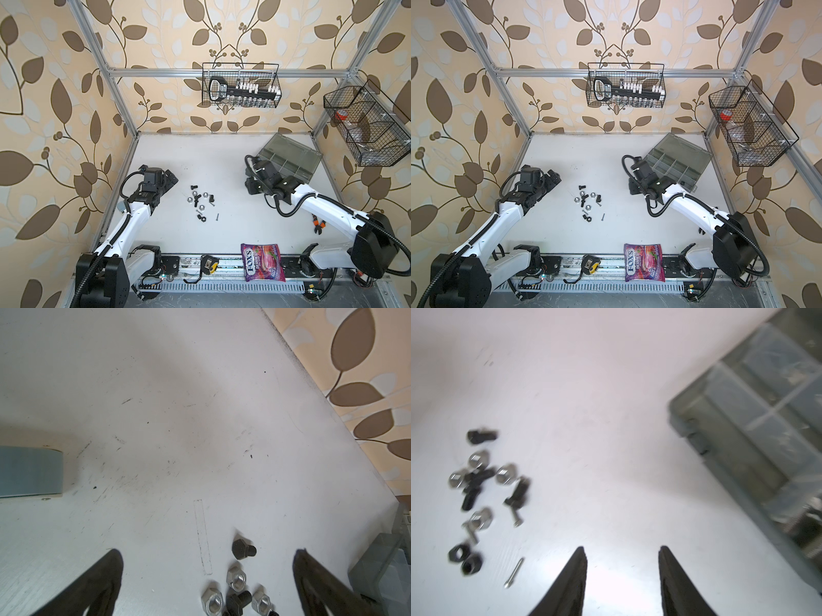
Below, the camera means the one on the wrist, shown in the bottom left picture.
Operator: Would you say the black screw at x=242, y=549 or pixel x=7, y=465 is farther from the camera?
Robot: black screw at x=242, y=549
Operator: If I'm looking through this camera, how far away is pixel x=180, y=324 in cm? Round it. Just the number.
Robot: 26
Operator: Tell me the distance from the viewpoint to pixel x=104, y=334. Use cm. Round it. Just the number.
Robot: 20
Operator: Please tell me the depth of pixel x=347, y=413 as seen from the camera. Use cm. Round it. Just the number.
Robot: 45
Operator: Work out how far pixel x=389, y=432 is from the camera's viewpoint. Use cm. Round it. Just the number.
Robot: 43
